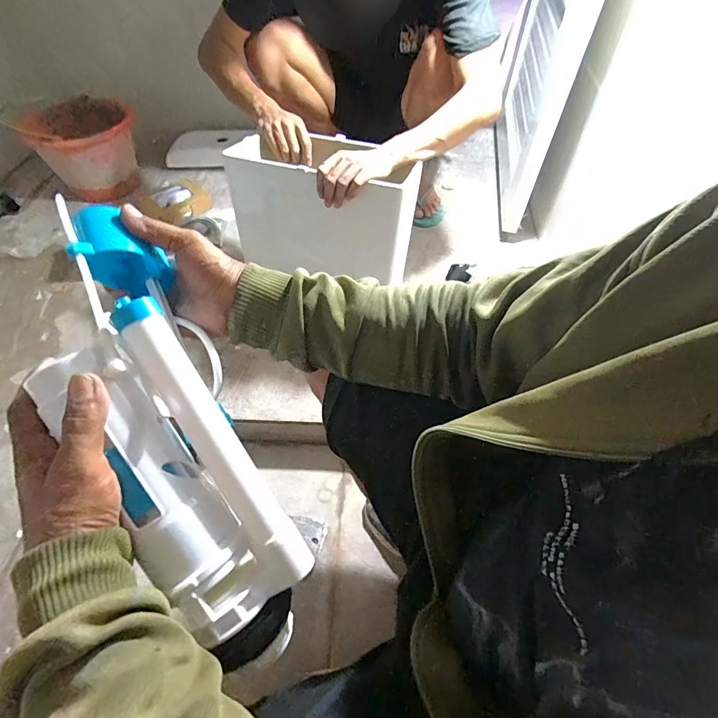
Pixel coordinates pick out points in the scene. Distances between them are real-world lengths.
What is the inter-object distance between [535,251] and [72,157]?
51.03 inches

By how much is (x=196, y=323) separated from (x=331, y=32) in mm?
1166

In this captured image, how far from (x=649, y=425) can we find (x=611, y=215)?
105.9 centimetres

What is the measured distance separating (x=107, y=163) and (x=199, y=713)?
1.374 m

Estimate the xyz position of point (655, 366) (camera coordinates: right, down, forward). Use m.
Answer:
(0.141, 0.003, 0.190)

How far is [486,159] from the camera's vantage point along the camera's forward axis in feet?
4.426

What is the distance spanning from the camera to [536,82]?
3.664 ft

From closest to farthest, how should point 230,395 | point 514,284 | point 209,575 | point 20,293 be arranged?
point 209,575 → point 514,284 → point 230,395 → point 20,293

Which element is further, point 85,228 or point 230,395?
point 230,395

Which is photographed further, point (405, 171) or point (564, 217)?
point (564, 217)

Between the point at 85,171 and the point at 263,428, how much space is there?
3.133 feet

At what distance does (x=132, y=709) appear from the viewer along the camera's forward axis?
205 mm

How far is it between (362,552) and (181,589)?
18.36 inches

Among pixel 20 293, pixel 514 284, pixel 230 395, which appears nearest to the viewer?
pixel 514 284

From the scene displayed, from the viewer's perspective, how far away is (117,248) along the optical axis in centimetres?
35.6

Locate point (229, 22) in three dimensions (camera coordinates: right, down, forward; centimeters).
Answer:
(-27.5, -71.4, 84.8)

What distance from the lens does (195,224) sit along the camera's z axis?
1078mm

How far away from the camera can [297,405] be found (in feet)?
2.521

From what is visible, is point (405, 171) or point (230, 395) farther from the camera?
point (230, 395)

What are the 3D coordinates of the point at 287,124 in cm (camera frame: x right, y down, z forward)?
(-13.8, -45.0, 76.8)

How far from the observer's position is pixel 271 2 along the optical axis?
0.830 m

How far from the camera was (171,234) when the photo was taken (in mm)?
370

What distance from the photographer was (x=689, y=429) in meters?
0.176
